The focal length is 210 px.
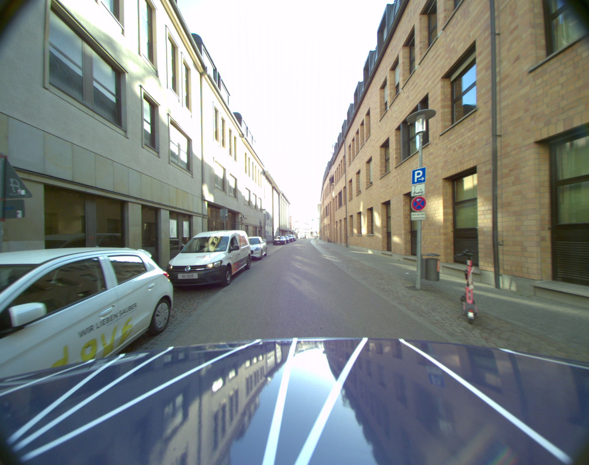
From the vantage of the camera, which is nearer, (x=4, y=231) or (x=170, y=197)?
(x=4, y=231)

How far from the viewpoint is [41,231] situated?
15.3 feet

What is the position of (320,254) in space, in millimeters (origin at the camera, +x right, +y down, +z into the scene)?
(2042, 1678, 17347)

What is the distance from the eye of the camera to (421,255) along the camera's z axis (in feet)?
30.3

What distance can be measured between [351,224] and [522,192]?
17696 mm

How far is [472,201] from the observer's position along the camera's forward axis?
7.07 meters

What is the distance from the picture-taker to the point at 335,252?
20.1m

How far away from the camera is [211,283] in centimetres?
578

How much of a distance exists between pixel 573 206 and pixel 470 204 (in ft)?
7.90

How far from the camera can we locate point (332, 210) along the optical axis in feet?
113

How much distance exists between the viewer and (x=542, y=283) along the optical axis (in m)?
4.59

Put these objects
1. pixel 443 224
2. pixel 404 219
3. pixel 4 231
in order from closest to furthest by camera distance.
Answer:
pixel 4 231, pixel 443 224, pixel 404 219

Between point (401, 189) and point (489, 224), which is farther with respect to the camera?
point (401, 189)

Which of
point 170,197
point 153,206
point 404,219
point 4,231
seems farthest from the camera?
point 404,219

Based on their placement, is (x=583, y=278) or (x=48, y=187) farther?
(x=48, y=187)

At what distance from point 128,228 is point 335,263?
9603 mm

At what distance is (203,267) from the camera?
5802mm

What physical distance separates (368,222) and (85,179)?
15.9 m

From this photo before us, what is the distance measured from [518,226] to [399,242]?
6.07 meters

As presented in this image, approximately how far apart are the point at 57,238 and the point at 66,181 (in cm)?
141

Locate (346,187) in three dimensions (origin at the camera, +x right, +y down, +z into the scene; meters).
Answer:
(5.76, -5.34, 23.42)

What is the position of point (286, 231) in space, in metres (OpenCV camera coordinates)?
(-2.91, -0.94, 64.09)

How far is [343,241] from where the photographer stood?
26.0 m
